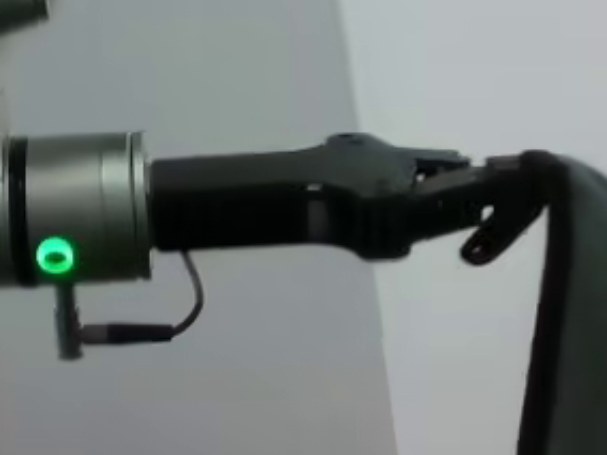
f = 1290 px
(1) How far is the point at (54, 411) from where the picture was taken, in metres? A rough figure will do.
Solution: 0.72 m
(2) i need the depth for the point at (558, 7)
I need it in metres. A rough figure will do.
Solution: 0.78 m
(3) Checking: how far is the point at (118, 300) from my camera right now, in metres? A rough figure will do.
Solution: 0.76 m
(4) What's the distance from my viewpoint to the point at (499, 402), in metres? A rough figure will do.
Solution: 0.81 m
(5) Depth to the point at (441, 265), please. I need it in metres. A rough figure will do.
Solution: 0.85 m
